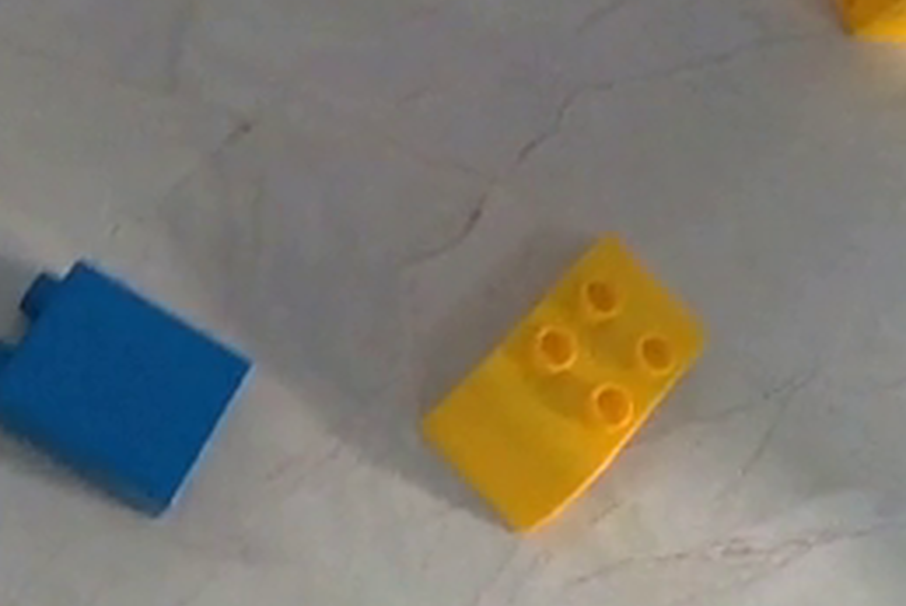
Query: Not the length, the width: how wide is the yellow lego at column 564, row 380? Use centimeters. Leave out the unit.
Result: 3.1
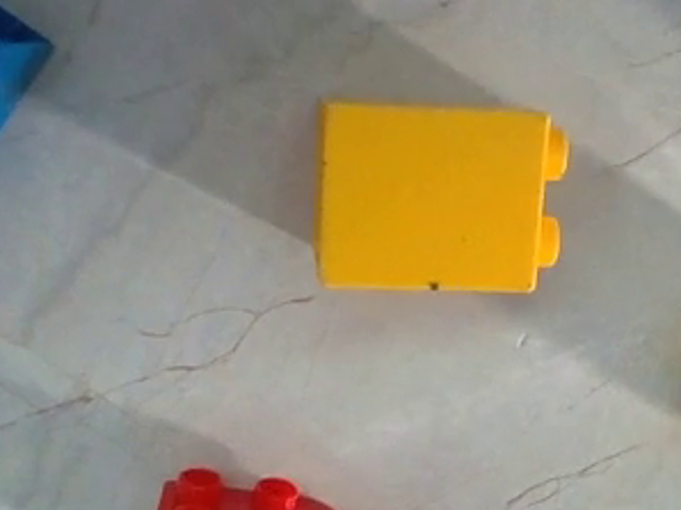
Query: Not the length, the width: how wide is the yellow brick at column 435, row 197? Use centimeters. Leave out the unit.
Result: 3.9
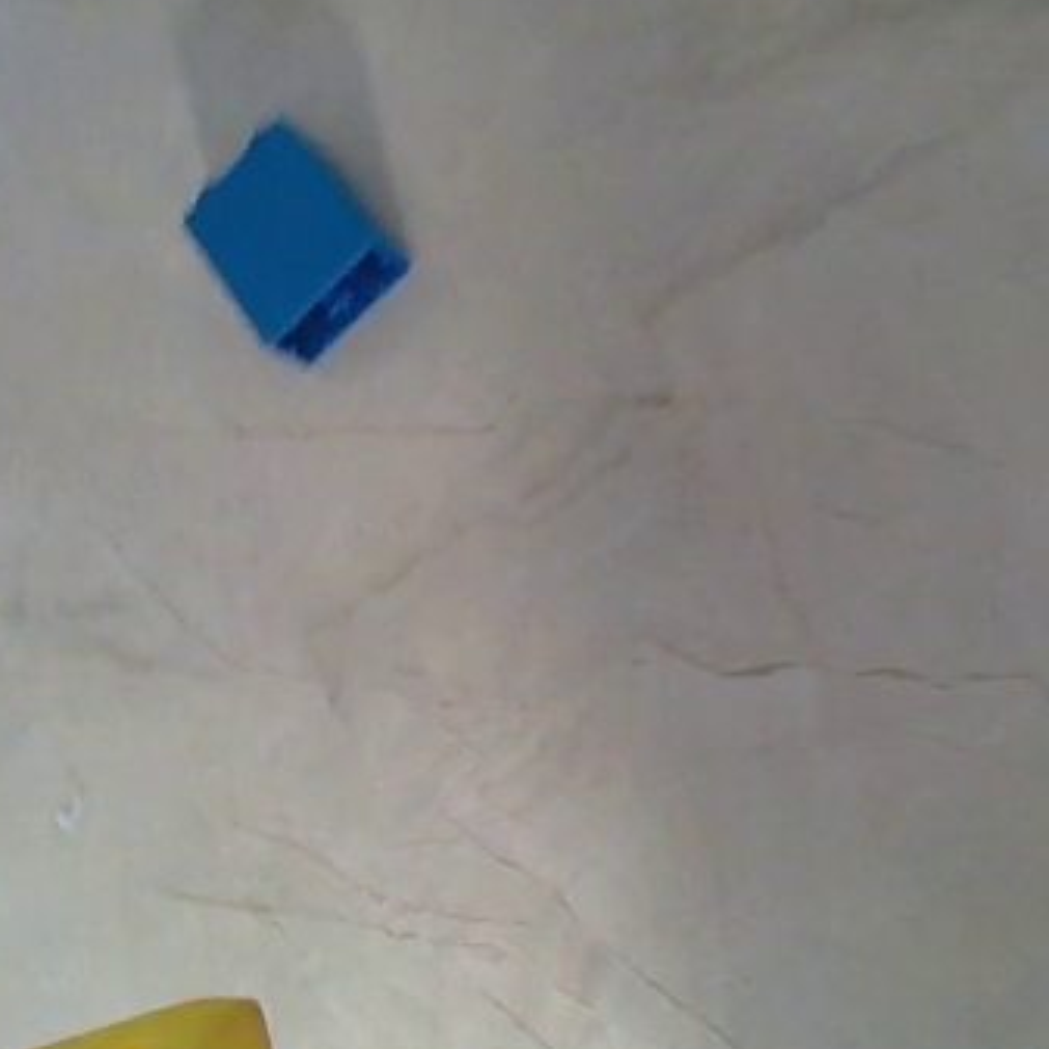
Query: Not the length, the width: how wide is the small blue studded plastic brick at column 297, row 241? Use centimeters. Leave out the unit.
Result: 4.0
